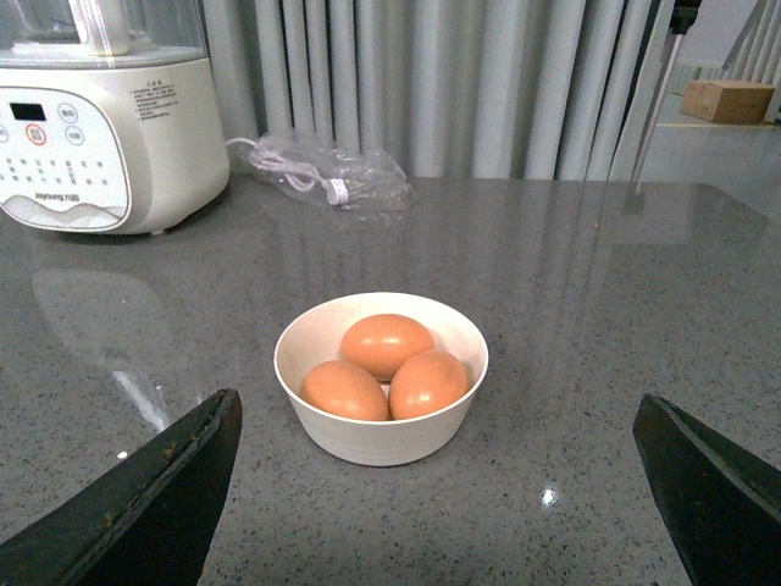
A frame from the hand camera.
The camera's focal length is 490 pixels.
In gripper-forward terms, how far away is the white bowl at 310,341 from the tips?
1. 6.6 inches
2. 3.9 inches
1
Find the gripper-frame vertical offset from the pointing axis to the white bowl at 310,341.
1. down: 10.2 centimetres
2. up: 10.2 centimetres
1
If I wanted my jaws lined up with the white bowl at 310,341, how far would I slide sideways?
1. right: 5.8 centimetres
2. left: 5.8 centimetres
2
